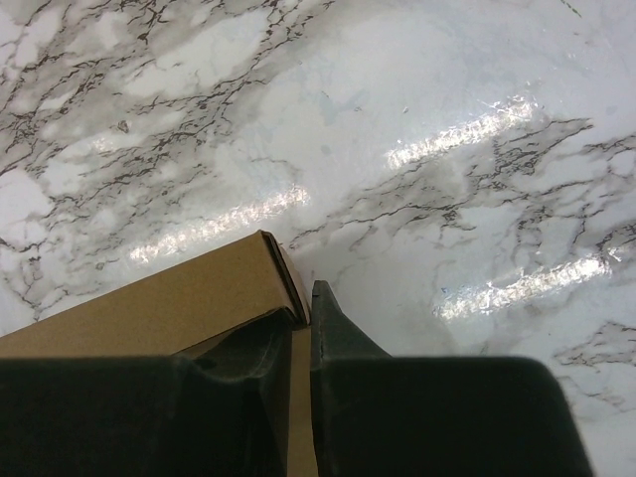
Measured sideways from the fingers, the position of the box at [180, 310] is 2.9 centimeters to the left.
